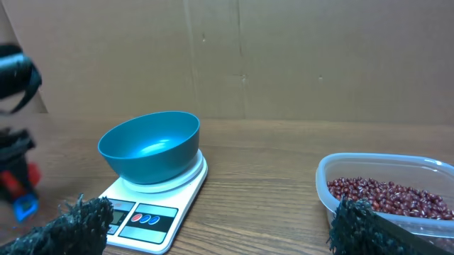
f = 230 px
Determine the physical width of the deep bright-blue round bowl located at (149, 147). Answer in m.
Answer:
0.137
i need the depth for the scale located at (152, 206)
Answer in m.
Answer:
0.339
